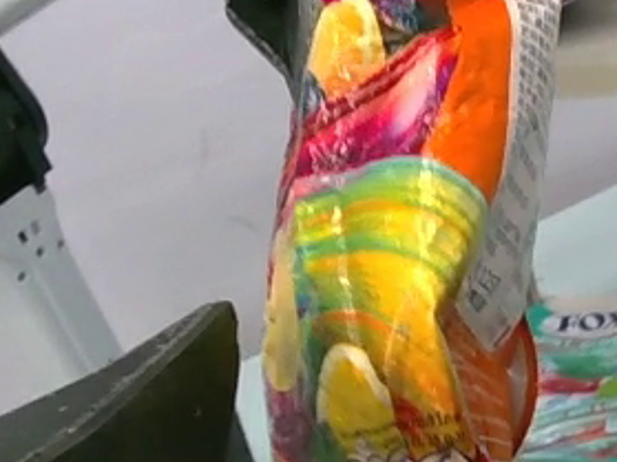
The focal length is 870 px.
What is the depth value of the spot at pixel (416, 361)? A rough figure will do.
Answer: 5in
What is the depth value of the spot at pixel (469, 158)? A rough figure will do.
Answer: 5in
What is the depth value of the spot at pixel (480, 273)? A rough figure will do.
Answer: 5in
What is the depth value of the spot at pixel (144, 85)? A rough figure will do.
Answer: 34in
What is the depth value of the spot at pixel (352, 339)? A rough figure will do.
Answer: 5in
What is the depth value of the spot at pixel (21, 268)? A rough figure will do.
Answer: 21in
